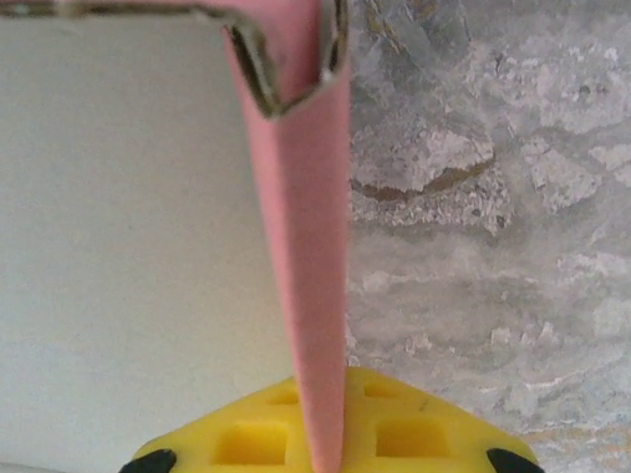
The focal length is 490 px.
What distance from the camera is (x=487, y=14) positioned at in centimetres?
12.5

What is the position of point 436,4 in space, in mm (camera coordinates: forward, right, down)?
(129, 33, -64)

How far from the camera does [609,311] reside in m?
0.121

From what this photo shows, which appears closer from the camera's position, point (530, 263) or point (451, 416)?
point (451, 416)

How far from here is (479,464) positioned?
61mm

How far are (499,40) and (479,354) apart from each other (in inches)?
3.32

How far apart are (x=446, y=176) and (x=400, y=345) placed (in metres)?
0.050

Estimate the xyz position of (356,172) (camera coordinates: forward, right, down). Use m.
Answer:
(0.141, 0.012, -0.019)

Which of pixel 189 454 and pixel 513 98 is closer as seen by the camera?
pixel 189 454

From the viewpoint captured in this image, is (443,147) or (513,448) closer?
(513,448)

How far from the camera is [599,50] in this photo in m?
0.117

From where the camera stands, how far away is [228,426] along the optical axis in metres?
0.073

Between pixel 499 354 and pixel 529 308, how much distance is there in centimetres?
1.5

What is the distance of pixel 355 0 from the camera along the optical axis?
136mm

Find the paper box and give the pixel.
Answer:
[299,288]

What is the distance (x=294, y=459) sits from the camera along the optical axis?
0.064 meters

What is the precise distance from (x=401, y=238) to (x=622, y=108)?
2.54 inches

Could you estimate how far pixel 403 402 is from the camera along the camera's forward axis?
7.8 centimetres
